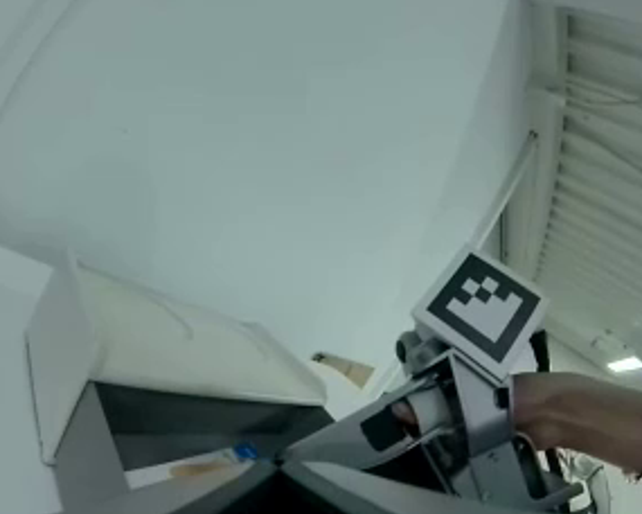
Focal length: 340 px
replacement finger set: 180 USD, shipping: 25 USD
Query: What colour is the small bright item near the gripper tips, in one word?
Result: Blue
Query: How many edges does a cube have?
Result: 12 edges
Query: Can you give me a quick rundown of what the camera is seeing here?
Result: The view is tilted, with a large pale wall filling most of the frame and a ribbed ceiling with a light on the right. A hand-held gripper with a square fiducial marker comes in at the lower right, with someone's arm behind it. At the lower left there's a pale box-like object with a dark interior, and a small blue item sits near the gripper tips.
Query: how far away is the spot at (411, 291) from the camera in this shot
Answer in m.
Result: roughly 1.591 m
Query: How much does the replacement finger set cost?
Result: 180 USD
